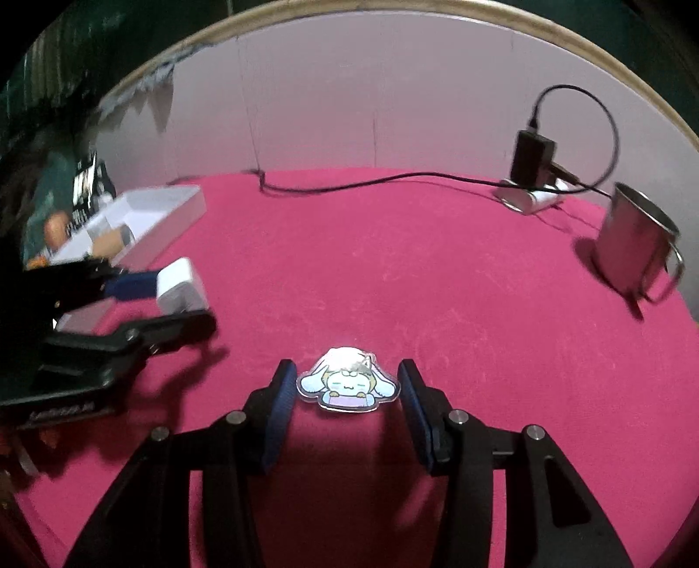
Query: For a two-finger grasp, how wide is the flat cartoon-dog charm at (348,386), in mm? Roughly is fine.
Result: Close to 31 mm.
